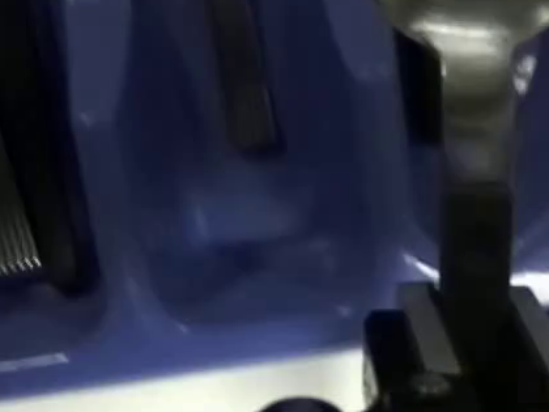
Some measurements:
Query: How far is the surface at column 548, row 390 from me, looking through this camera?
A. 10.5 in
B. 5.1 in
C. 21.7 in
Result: B. 5.1 in
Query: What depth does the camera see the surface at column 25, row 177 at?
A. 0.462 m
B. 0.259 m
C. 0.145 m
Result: B. 0.259 m
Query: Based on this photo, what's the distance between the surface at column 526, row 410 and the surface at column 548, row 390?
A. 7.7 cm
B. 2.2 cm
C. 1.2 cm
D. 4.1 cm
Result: C. 1.2 cm
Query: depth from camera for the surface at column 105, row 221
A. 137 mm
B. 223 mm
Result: B. 223 mm
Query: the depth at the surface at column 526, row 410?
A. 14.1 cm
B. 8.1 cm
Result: A. 14.1 cm
